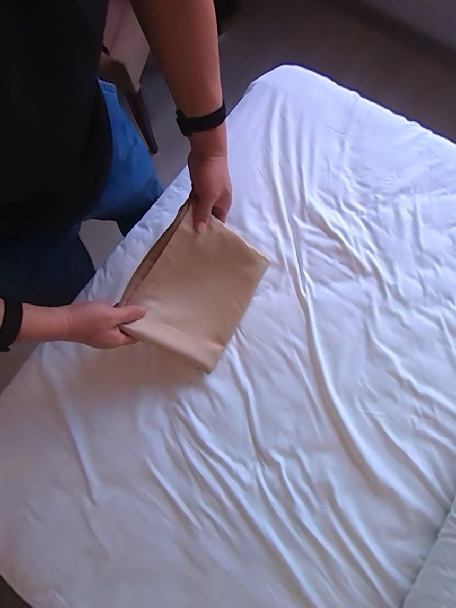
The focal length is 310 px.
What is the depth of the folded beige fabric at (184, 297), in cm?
58.8
